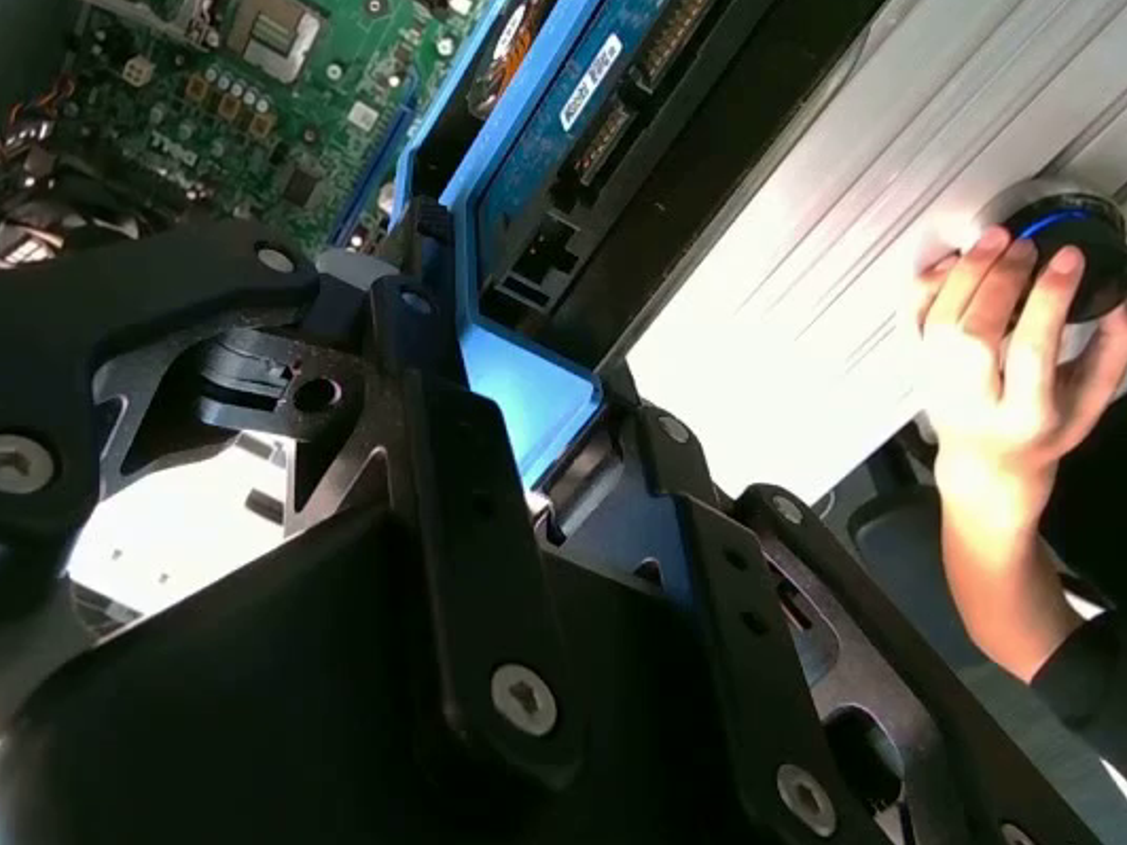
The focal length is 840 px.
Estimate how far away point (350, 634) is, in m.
0.071
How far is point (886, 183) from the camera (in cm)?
43.9
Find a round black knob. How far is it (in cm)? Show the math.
Location: (1077, 236)
Edge pixels: (1033, 271), (1113, 201)
Span in the image = √((1113 − 1033)² + (271 − 201)²) = 106 px
True span ≈ 5.3 cm
Depth = focal length × true span / span in the image = 840 × 5.3 / 106 = 42.0 cm
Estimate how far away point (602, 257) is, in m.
0.140
